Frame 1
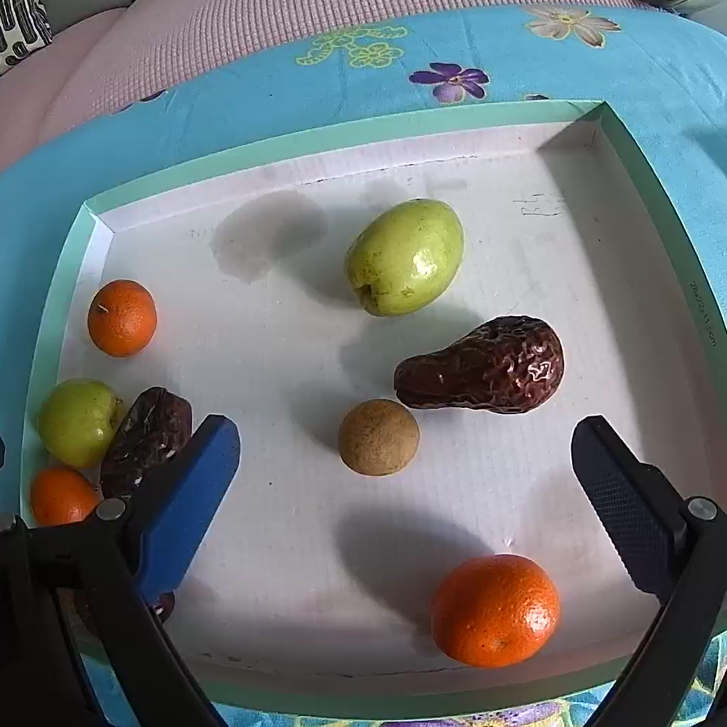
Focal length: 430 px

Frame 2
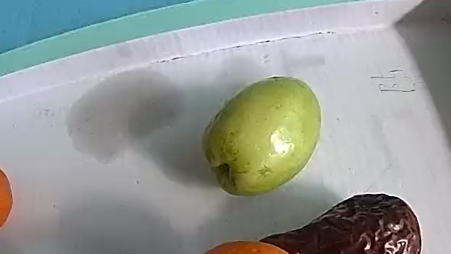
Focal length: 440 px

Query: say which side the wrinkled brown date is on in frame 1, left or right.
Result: Right
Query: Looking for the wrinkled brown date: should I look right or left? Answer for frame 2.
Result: Right
